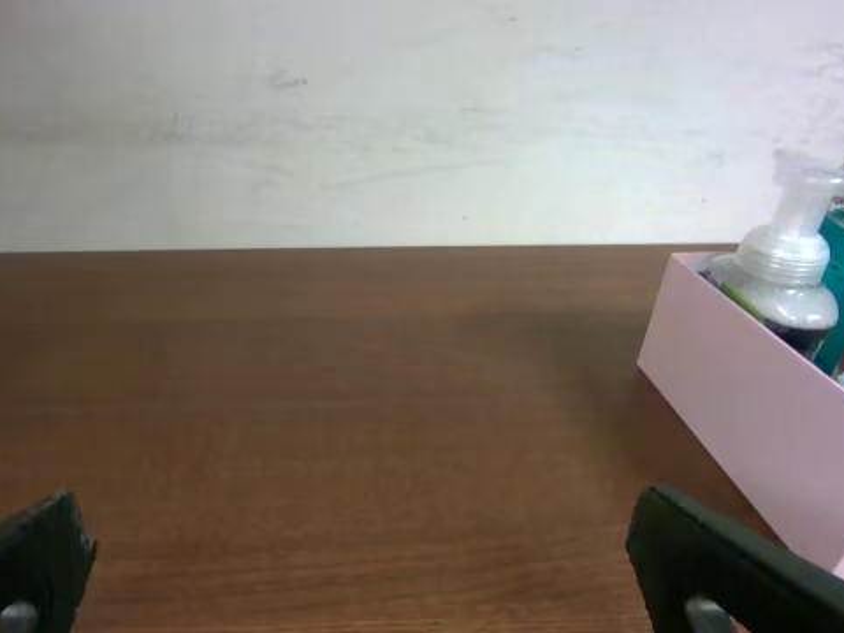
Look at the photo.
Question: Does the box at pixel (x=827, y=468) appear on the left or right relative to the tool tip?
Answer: Right

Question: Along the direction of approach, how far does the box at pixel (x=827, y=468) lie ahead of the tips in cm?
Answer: 14.0 cm

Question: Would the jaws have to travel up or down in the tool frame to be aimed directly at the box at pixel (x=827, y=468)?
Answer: Down

